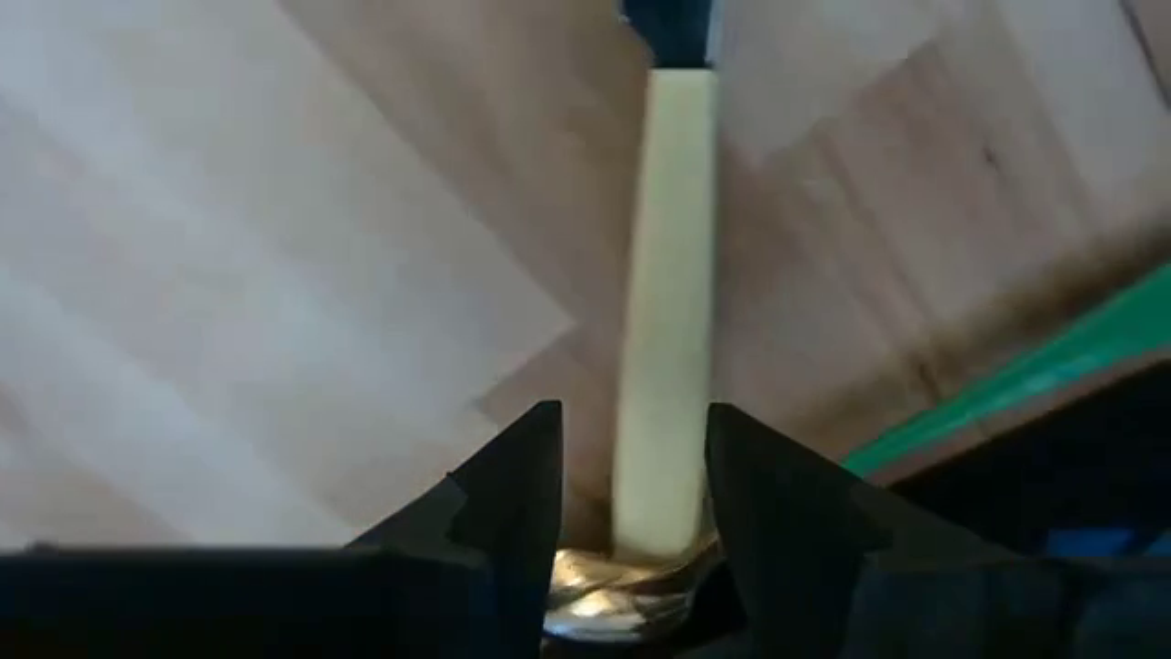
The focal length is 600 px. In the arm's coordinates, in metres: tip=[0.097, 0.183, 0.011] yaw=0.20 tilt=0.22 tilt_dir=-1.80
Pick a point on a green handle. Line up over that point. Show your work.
Green handle: pixel (1124, 330)
Spot straight below the gripper: (641, 407)
Gap right in the picture ≈ 0.084 m
Gap up in the picture ≈ 0.018 m
Picture right, in the arm's axes = (cos(yaw), sin(yaw)) = (cos(0.20), sin(0.20)) = (0.980, 0.199)
Picture up, in the arm's axes = (-sin(yaw), cos(yaw)) = (-0.199, 0.980)
Move = gap right · picture right + gap up · picture up = 0.084 · (0.980, 0.199) + 0.018 · (-0.199, 0.980) = (0.079, 0.034) m
Goal = tip + move = (0.097, 0.183) + (0.079, 0.034) = (0.176, 0.217) m
Distance to move = √(0.079² + 0.034²) = 0.086 m
Lined up already (within 0.02 m)? 0.086 ≥ 0.02, so no
